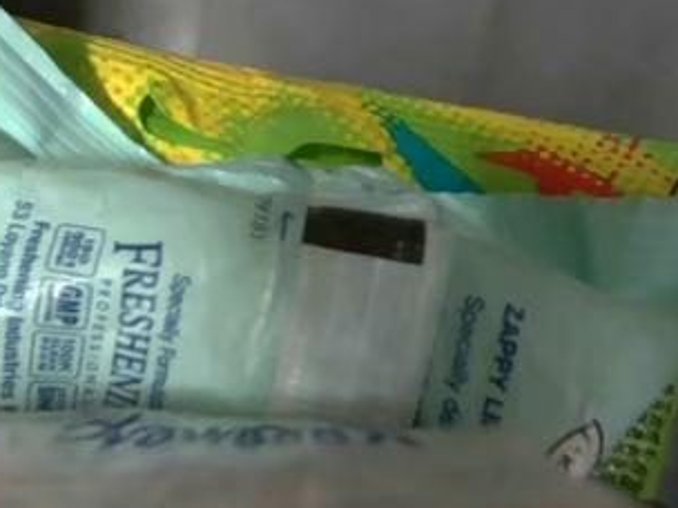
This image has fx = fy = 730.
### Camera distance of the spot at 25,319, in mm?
71 mm

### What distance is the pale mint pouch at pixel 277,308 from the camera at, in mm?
73 mm

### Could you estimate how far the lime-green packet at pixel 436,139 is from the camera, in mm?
90 mm

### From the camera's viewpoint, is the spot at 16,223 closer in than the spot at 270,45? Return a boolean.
true

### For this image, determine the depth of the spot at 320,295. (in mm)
74 mm

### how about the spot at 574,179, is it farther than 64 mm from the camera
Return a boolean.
true

